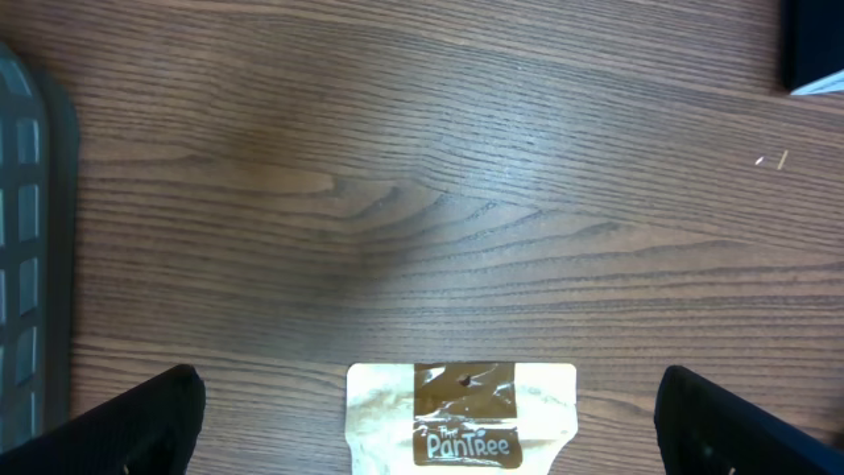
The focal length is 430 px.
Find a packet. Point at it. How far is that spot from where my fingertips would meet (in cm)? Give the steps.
Where the fingertips would meet: at (419, 390), depth ≈ 9.5 cm
Packet: at (443, 417), depth ≈ 28.0 cm
Ahead = object depth - fingertip depth = 28.0 - 9.5 = 18.5 cm
Right of the fingertips ≈ 1.4 cm
Down from the fingertips ≈ 8.4 cm
Straight-line distance = √(ahead² + right² + down²) = √(18.5² + 1.4² + 8.4²) = 20.4 cm
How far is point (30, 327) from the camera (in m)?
0.21
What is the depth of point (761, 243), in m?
0.29
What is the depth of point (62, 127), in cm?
23.2
